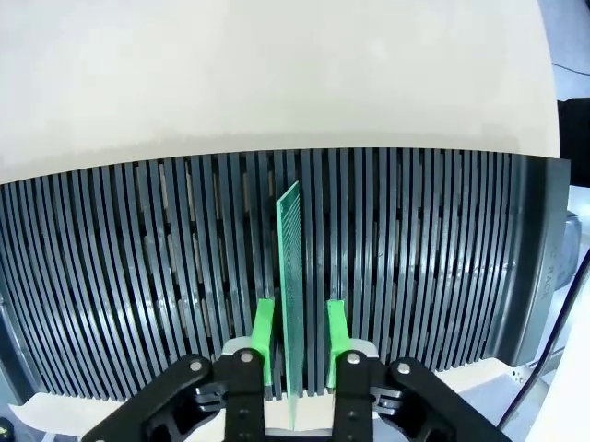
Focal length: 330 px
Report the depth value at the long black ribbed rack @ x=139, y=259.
approx. 18.8 cm
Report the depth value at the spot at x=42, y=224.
approx. 17.3 cm
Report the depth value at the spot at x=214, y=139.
approx. 20.0 cm
